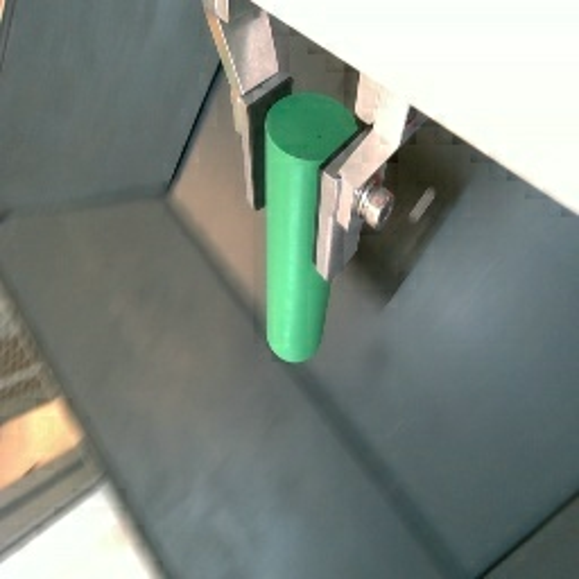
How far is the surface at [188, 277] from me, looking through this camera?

44.5 cm

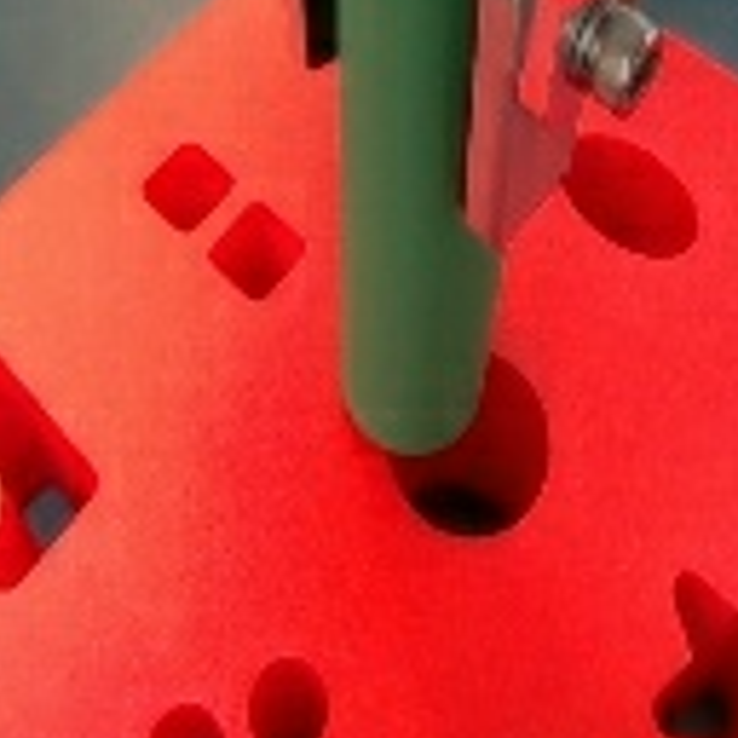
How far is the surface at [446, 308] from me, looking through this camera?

16.1 cm

